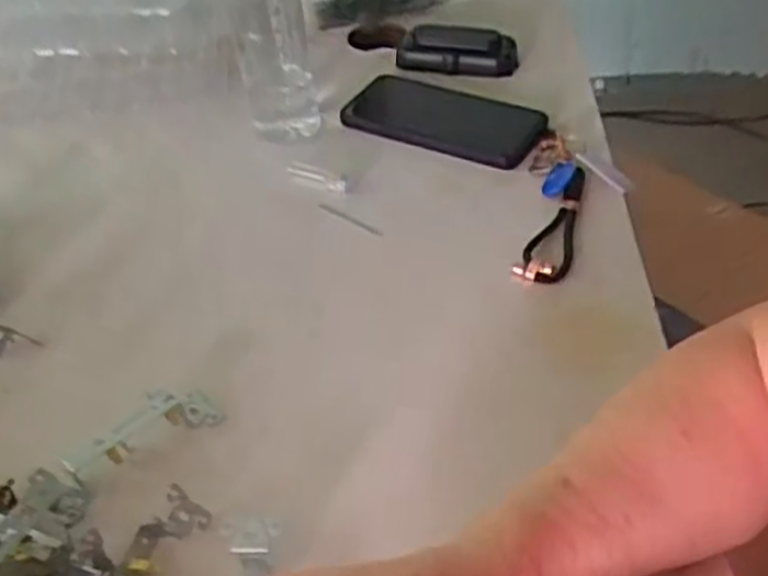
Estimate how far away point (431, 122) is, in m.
0.690
